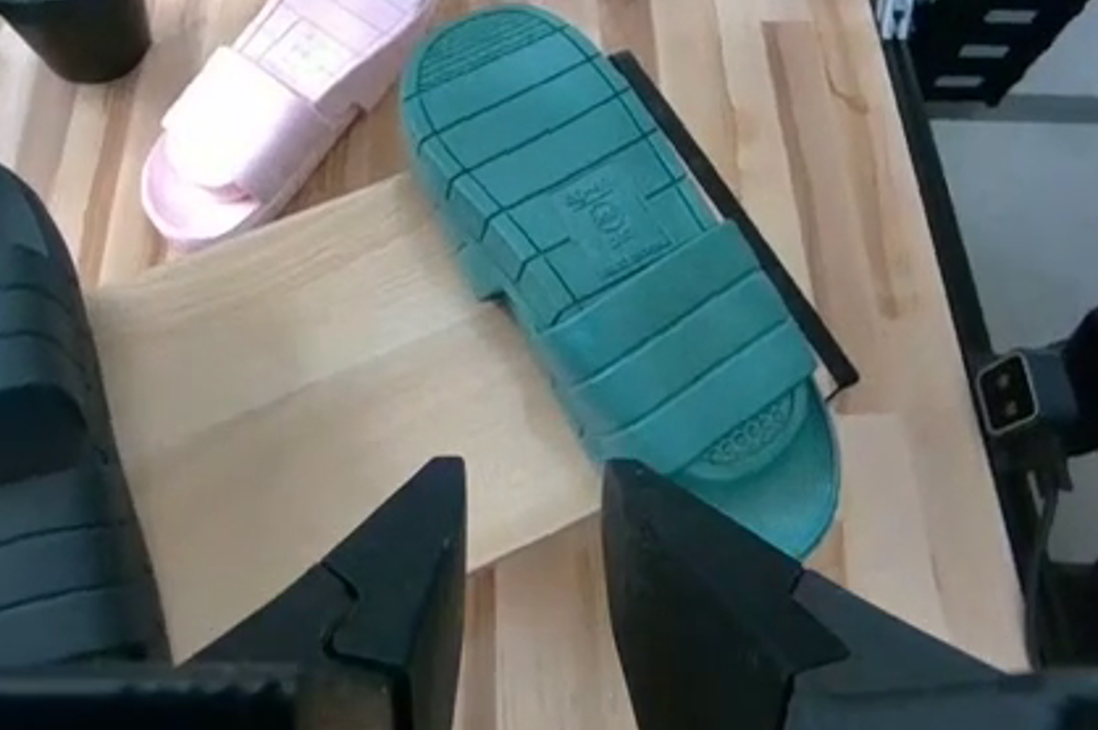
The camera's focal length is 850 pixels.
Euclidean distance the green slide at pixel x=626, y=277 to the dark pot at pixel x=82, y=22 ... 44cm.
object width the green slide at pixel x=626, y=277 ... 10cm.
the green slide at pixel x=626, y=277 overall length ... 29cm.
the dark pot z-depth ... 57cm.
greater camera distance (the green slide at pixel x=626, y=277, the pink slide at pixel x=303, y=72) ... The pink slide.
